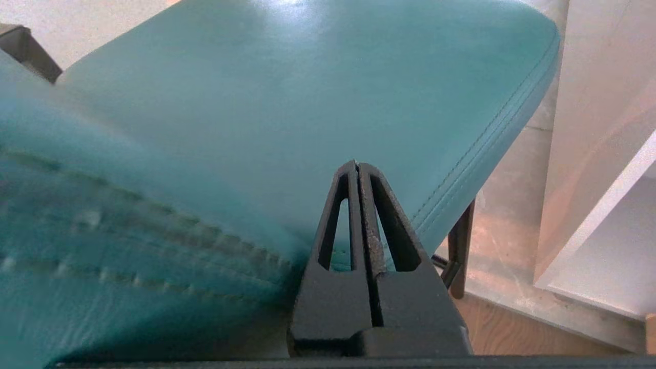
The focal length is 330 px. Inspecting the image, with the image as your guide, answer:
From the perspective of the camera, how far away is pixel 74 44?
1.033 metres

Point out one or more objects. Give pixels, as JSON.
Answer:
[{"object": "teal seat", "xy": [307, 93]}]

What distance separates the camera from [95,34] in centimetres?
107.4
